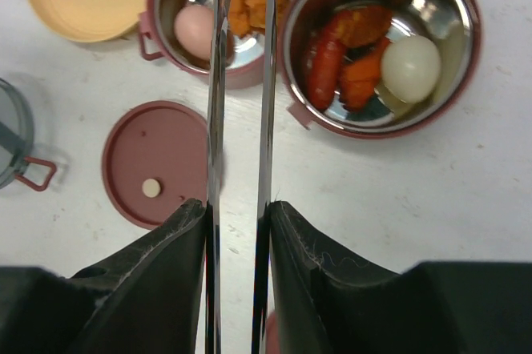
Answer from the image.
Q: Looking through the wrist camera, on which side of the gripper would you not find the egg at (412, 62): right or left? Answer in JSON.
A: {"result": "left"}
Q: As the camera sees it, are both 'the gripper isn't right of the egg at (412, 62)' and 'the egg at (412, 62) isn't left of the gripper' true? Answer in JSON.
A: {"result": "yes"}
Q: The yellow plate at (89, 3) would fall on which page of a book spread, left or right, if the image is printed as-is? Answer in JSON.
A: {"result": "left"}
